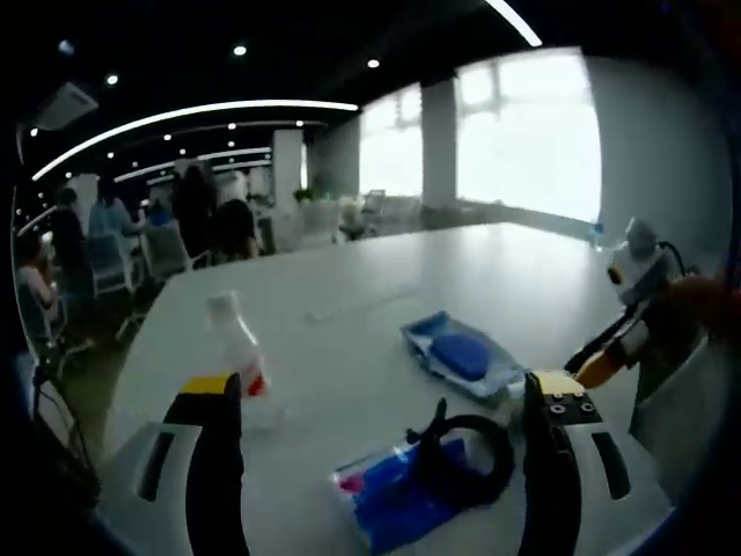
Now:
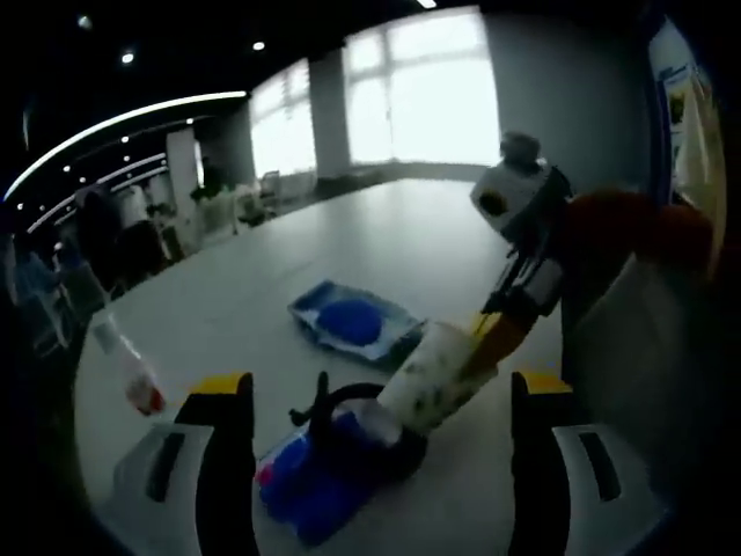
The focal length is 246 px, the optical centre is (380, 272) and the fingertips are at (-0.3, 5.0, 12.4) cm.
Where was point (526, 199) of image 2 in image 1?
[639, 276]
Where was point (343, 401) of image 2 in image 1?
[454, 428]
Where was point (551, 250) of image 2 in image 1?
[645, 315]
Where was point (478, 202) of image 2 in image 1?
[606, 273]
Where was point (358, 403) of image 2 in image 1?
[468, 433]
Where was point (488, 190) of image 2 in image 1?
[612, 265]
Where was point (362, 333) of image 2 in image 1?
[473, 369]
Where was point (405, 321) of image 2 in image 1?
[510, 366]
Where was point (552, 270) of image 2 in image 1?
[642, 331]
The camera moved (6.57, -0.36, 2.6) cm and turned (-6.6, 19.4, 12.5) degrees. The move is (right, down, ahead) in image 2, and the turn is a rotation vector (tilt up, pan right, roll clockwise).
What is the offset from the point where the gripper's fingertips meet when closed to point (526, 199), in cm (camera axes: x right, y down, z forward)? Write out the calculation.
Same point in image 1: (639, 276)
Lens distortion: too large to triangulate
Estimated depth ≈ 16.1 cm
Right of the camera ≈ 11.3 cm
Down from the camera ≈ -5.6 cm
Offset = (right, down, depth) − fingertips = (11.3, -5.6, 16.1) − (-0.3, 5.0, 12.4) = (11.6, -10.6, 3.7) cm
Between the fingers? no
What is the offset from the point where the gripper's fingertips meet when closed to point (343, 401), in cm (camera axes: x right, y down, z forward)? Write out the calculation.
Same point in image 1: (454, 428)
Lens distortion: too large to triangulate
Estimated depth ≈ 22.0 cm
Right of the camera ≈ -3.7 cm
Down from the camera ≈ 12.9 cm
Offset = (right, down, depth) − fingertips = (-3.7, 12.9, 22.0) − (-0.3, 5.0, 12.4) = (-3.4, 7.9, 9.6) cm
Between the fingers? no
